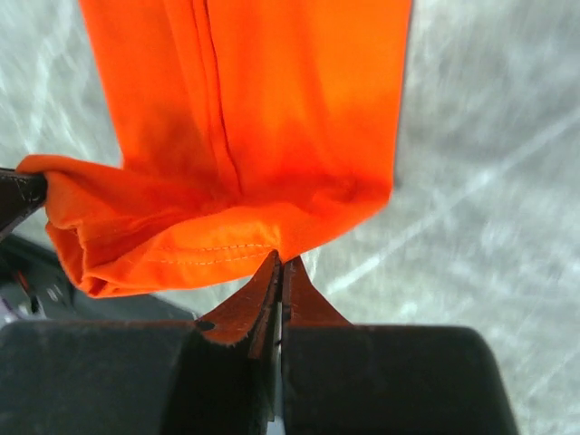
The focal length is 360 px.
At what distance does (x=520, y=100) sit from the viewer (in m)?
0.194

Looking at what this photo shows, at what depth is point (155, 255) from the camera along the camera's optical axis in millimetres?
172

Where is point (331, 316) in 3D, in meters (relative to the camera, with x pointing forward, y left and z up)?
(0.081, -0.008, -0.023)

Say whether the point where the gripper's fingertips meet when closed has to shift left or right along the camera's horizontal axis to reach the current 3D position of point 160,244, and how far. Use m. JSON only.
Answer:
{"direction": "left", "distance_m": 0.062}

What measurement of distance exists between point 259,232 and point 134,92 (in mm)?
158

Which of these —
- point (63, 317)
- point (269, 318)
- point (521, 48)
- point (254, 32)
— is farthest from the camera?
point (63, 317)

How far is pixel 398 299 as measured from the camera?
289mm

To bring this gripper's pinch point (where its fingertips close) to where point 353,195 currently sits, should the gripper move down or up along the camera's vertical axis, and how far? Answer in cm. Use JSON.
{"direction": "up", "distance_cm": 3.2}

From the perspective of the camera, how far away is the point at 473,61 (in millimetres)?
190

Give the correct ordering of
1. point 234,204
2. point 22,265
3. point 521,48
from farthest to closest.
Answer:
point 22,265 → point 234,204 → point 521,48

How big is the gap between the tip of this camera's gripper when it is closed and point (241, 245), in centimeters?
2.9

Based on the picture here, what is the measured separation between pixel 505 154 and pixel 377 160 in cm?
7.5

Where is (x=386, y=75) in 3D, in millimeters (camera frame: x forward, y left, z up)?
(201, -51, 80)

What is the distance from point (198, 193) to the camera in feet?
0.840

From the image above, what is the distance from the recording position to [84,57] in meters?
0.254

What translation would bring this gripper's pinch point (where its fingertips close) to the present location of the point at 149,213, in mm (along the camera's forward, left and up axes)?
(65, 84, 20)

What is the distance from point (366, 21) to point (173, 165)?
0.162 meters

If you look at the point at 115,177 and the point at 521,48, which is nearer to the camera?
the point at 521,48

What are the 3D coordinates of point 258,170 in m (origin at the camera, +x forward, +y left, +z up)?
(0.248, 0.027, 0.031)

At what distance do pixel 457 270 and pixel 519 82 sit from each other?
13.2cm

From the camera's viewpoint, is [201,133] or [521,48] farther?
[201,133]

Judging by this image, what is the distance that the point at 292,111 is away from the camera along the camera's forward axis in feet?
0.735

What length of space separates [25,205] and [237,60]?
0.145 m

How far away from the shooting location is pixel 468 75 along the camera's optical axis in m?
0.195

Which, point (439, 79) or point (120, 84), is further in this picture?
point (120, 84)

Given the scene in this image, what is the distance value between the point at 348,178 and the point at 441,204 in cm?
6.5

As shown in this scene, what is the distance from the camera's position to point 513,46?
0.182 m
